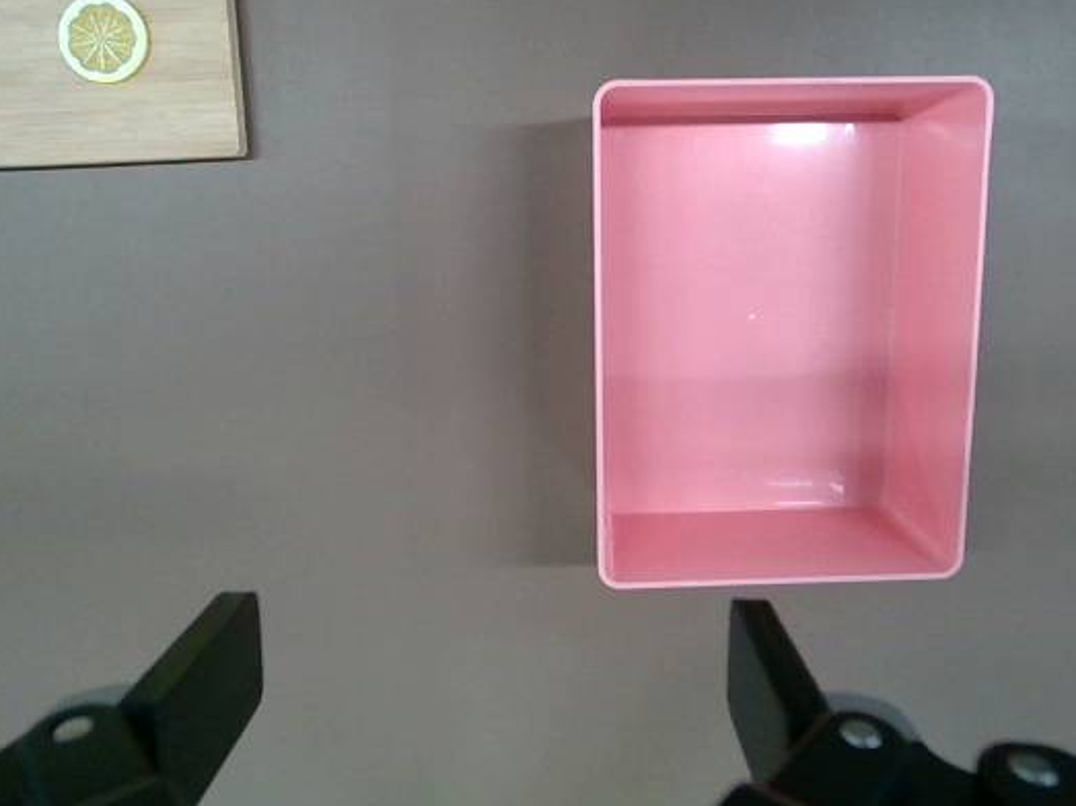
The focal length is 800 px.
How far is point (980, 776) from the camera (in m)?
0.098
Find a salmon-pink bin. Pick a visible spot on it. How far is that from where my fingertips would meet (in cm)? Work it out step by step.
Where the fingertips would meet: at (502, 613), depth: about 16.4 cm
Salmon-pink bin: at (788, 227), depth: about 58.3 cm
Forward = object depth - fingertip depth = 58.3 - 16.4 = 41.9 cm
Right of the fingertips: about 18.3 cm
Down from the fingertips: about -13.1 cm
Straight-line distance = sqrt(forward^2 + right^2 + down^2) = sqrt(41.9^2 + 18.3^2 + (-13.1)^2) = 47.6 cm
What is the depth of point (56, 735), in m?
0.103
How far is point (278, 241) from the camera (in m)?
0.578
